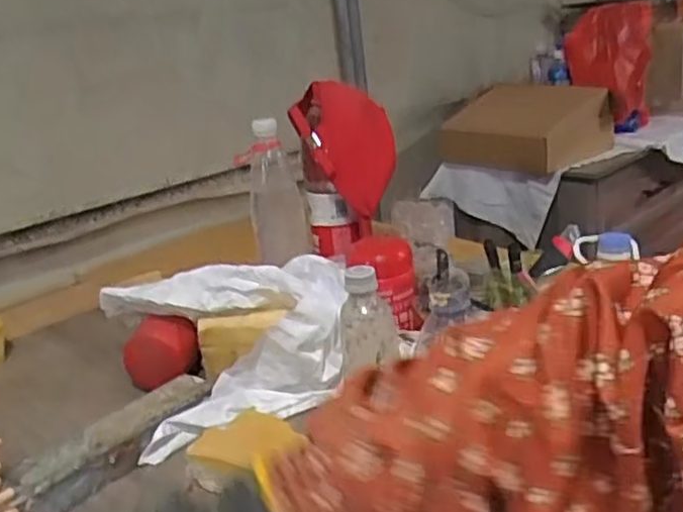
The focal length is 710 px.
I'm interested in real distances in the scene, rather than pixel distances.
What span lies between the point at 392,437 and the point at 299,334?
0.426 meters

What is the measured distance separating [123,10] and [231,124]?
320 millimetres

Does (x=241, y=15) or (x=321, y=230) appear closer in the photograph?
(x=321, y=230)

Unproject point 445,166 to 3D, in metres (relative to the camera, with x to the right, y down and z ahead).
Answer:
(0.235, -0.204, 1.607)

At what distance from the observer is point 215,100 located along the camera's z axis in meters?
1.421

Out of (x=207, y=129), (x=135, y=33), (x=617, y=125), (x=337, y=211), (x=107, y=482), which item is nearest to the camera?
(x=107, y=482)

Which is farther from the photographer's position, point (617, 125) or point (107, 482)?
point (617, 125)

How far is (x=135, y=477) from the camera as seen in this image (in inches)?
26.91

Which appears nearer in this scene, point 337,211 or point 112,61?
point 337,211

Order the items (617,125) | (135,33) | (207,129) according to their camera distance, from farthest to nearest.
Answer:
(617,125)
(207,129)
(135,33)

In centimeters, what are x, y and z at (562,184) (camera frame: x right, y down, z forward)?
(45.2, -14.7, 144.7)

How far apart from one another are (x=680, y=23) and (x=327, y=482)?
1957 mm

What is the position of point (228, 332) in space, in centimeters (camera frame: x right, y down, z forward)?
(-12.4, 8.5, 79.0)

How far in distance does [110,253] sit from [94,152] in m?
0.189

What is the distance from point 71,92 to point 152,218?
29.2cm

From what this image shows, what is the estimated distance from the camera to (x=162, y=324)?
0.808 m

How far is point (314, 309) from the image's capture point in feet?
2.381

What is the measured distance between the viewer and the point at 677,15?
188.0cm

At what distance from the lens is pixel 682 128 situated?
5.629 feet

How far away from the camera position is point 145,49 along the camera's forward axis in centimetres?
130.5

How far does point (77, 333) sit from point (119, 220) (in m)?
0.325

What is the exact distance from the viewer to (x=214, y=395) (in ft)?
2.449

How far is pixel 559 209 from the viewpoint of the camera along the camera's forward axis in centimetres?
151.9
